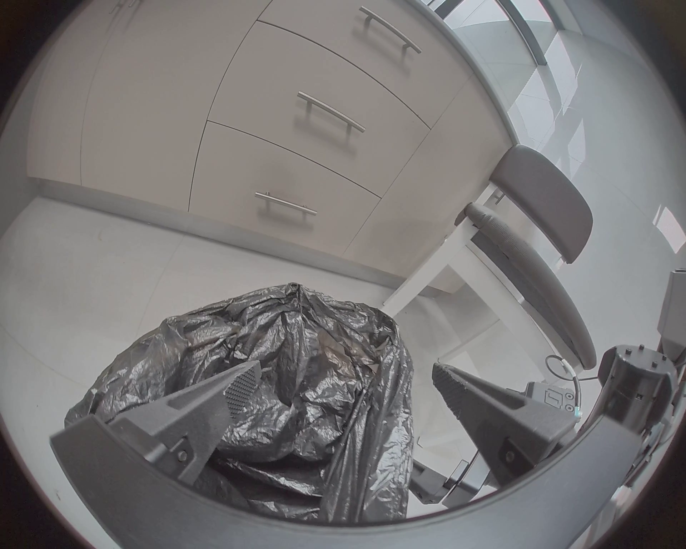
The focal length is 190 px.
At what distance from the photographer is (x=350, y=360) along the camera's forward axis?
162mm

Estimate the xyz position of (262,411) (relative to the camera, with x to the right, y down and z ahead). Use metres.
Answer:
(-0.064, 0.108, 0.119)

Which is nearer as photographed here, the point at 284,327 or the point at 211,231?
the point at 284,327

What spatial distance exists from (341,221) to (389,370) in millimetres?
430

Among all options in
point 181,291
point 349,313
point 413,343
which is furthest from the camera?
point 413,343

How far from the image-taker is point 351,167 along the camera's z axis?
0.399m

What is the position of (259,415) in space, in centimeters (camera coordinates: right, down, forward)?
(-6.6, 11.1, 11.6)

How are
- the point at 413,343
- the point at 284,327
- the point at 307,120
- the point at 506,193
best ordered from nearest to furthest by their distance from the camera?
1. the point at 284,327
2. the point at 307,120
3. the point at 506,193
4. the point at 413,343

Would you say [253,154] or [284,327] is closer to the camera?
[284,327]

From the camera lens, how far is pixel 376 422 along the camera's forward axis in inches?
4.57

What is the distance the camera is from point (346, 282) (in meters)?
0.717

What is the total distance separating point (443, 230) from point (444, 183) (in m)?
0.193

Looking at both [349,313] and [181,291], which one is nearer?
[349,313]

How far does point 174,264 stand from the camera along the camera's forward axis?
0.366 meters

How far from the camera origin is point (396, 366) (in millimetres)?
141

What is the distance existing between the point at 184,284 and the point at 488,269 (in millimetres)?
599

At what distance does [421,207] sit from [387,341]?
0.498 m

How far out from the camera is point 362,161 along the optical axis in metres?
0.393

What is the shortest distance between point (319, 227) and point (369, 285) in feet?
1.253

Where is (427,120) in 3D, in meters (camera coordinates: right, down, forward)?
(0.202, -0.369, 0.339)

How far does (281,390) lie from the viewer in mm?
128

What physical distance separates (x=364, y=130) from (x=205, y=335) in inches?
16.60

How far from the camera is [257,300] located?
14.2 cm
